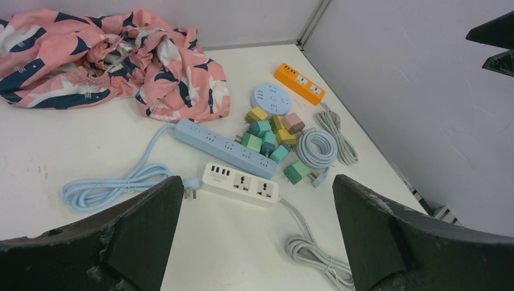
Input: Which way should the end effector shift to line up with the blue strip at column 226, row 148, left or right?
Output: Left.
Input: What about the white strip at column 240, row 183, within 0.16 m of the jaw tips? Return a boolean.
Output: False
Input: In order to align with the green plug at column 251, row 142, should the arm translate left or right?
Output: Left.
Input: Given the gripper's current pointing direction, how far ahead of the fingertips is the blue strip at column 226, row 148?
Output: Roughly 0.265 m.
